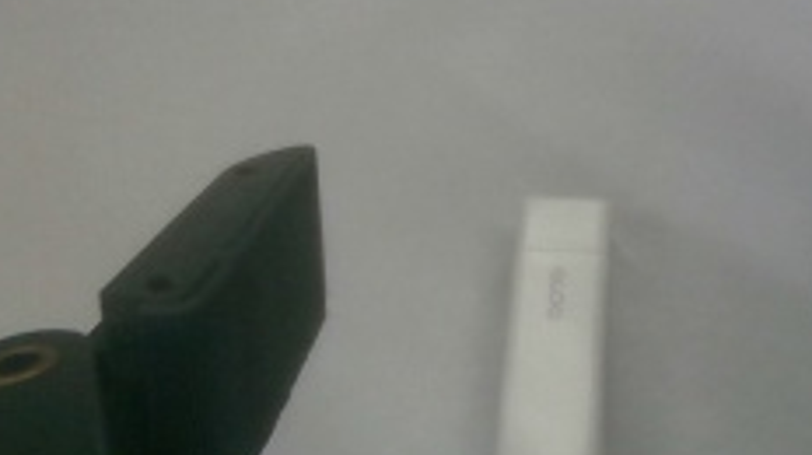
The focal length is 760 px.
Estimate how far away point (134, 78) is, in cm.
21.0
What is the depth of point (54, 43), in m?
0.219
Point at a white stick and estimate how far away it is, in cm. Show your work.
Pixel: (554, 386)
Edge pixels: (502, 378), (603, 378)
Span in pixels = 603 - 502 = 101 px
Actual span ≈ 1.9 cm
Depth = focal length × actual span / span in pixels = 760 × 1.9 / 101 = 14.3 cm
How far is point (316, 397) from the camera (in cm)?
16.8
